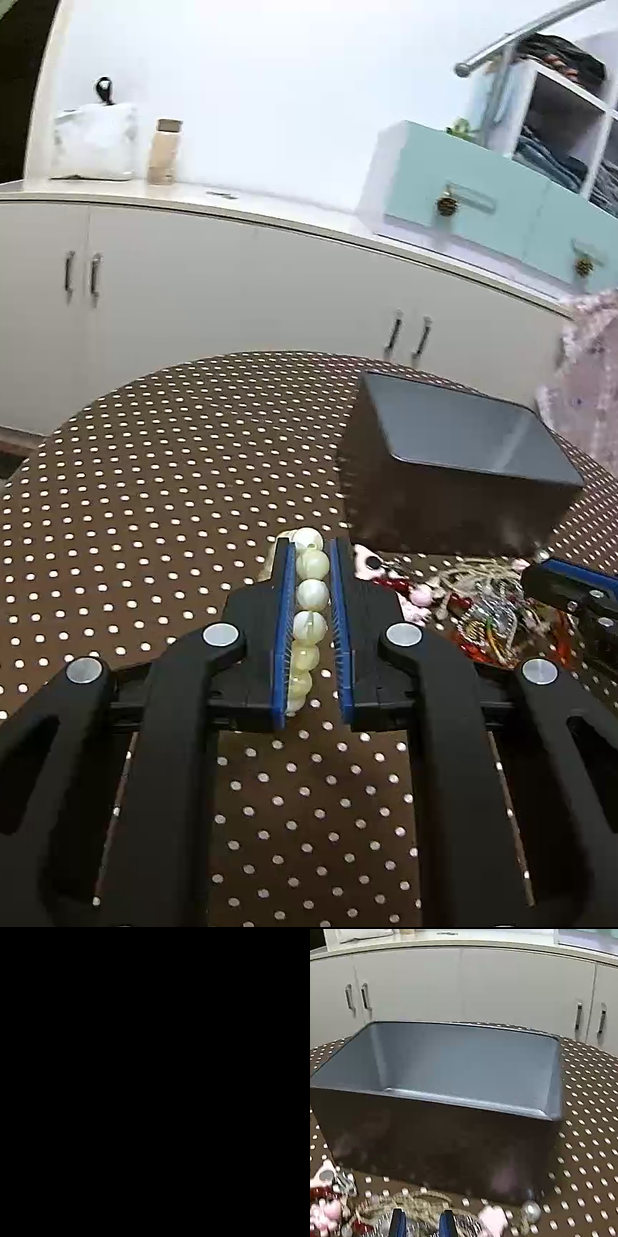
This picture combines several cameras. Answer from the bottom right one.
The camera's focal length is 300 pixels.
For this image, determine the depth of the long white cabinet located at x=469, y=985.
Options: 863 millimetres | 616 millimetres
863 millimetres
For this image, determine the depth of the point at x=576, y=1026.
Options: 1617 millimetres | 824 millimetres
824 millimetres
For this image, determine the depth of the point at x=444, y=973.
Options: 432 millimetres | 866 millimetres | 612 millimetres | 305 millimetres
866 millimetres
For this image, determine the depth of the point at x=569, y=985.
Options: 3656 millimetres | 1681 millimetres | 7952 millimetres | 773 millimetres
773 millimetres
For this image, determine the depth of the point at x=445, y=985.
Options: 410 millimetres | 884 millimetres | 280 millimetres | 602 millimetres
884 millimetres
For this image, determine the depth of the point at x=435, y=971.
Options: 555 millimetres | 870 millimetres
870 millimetres
